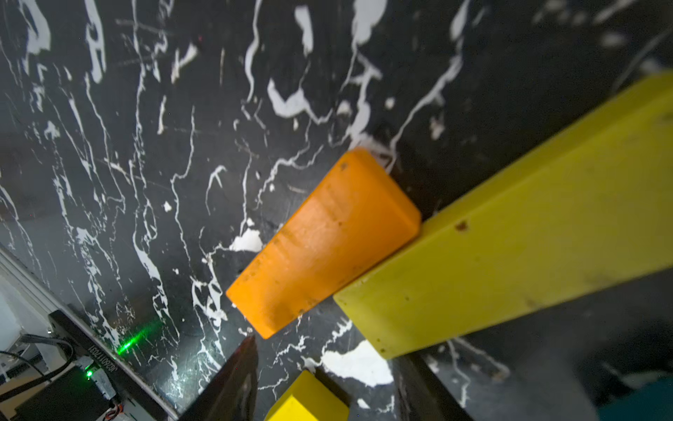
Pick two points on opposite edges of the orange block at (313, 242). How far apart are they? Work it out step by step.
True size ≈ 2.7 cm
Edge pixels: (291, 216), (348, 283)
Size in pixels = √((348 - 291)² + (283 - 216)²) = 88 px
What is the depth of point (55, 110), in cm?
14.5
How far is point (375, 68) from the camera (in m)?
0.067
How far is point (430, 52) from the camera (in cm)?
6.1
